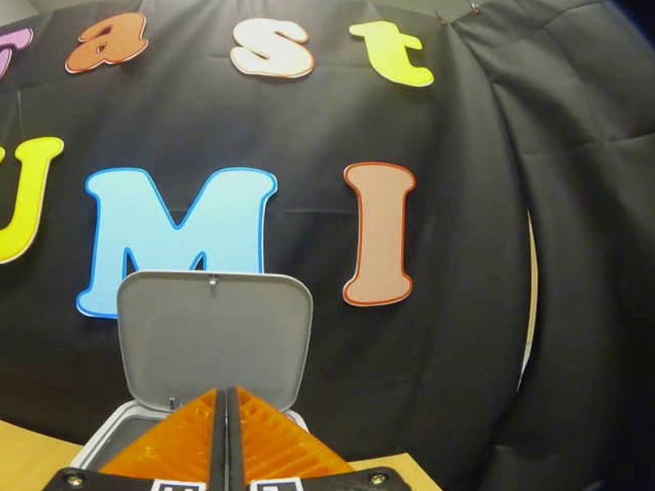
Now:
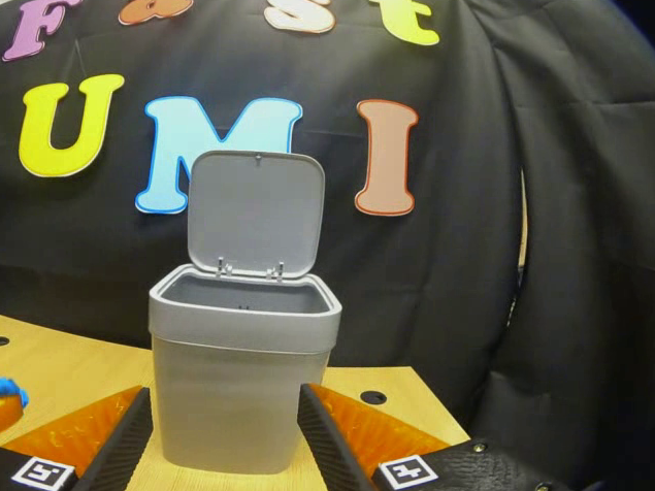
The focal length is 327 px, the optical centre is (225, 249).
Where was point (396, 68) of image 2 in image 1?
[386, 118]
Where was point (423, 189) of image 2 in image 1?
[422, 267]
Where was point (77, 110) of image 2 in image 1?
[13, 182]
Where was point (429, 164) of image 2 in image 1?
[428, 236]
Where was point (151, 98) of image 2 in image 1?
[94, 169]
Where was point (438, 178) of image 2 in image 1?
[439, 251]
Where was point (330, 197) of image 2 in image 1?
[316, 290]
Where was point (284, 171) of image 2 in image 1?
[245, 296]
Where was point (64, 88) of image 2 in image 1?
[0, 152]
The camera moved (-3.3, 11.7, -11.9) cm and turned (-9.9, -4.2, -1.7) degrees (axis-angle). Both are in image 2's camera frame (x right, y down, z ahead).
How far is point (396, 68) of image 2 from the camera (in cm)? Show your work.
In image 1: (386, 118)
Lens distortion: too large to triangulate
Depth ≈ 60.4 cm
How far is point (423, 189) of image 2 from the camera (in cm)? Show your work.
In image 1: (422, 267)
Lens distortion: too large to triangulate
Depth ≈ 65.1 cm
